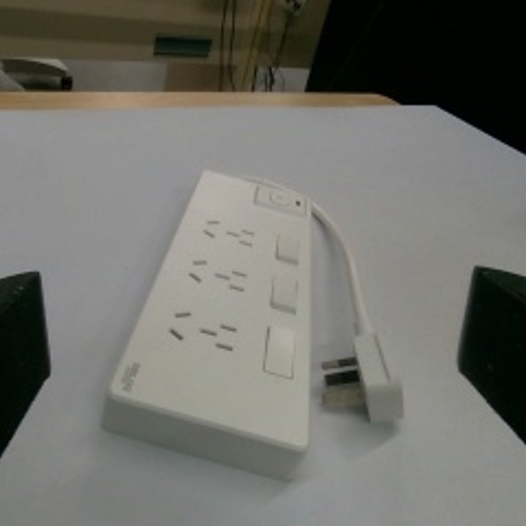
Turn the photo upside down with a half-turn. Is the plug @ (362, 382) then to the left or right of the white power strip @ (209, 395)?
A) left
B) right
A) left

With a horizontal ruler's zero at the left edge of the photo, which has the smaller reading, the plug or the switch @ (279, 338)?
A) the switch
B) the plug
A) the switch

